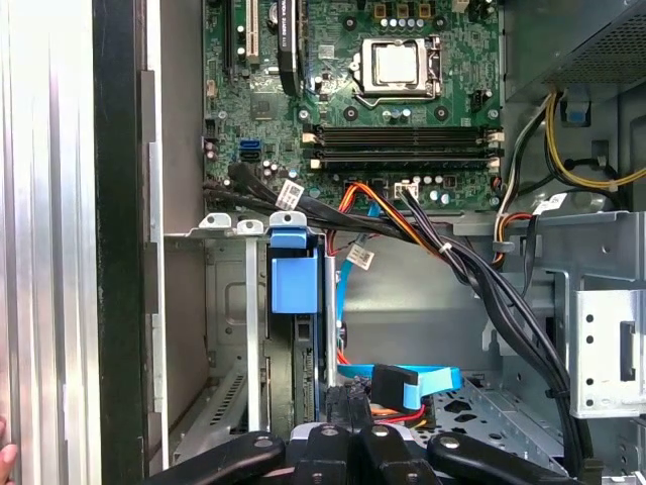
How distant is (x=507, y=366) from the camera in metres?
0.332

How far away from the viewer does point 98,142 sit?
0.555 ft

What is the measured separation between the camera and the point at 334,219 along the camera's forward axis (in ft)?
0.868

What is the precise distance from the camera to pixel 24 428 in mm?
345

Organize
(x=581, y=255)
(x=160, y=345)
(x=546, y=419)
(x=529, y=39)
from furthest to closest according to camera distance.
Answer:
(x=529, y=39)
(x=546, y=419)
(x=581, y=255)
(x=160, y=345)

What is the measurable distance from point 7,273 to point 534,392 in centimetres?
44.0

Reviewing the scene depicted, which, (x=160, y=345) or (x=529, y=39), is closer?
(x=160, y=345)

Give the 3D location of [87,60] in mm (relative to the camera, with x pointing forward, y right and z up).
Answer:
(341, -204, 161)

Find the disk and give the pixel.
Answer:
(294,284)

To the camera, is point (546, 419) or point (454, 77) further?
point (454, 77)

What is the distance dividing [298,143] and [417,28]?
0.138 m

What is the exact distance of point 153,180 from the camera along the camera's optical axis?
0.177 metres

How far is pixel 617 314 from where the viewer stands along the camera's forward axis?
0.188m

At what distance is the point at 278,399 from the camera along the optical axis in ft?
0.642

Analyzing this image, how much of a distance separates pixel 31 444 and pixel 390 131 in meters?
0.409

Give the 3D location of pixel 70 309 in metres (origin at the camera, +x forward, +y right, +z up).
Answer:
(0.343, -0.219, -0.054)

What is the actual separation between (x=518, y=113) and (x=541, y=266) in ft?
0.480

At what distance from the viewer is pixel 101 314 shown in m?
0.171
